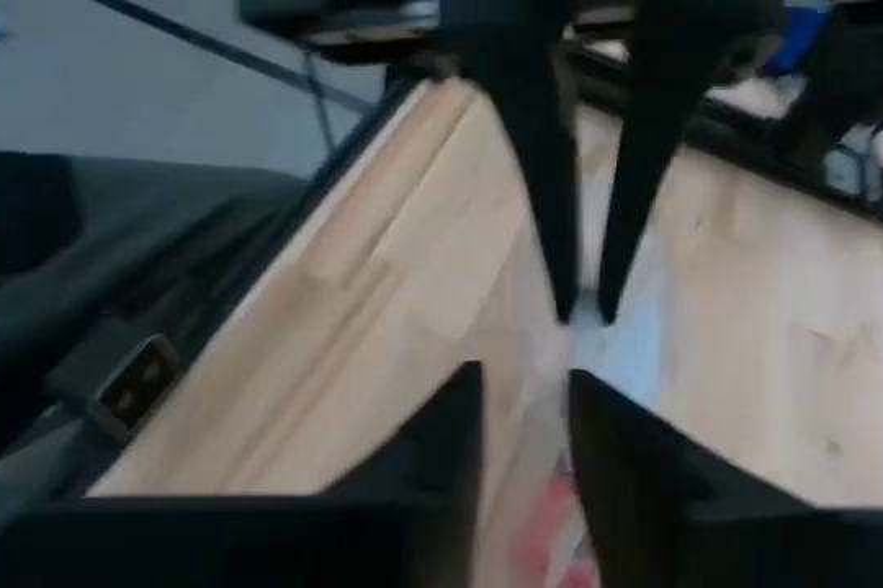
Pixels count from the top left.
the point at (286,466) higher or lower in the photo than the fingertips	lower
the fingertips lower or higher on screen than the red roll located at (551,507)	higher
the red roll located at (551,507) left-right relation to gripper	right
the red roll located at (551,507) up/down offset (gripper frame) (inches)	down: 6.4
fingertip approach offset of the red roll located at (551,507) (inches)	5.7
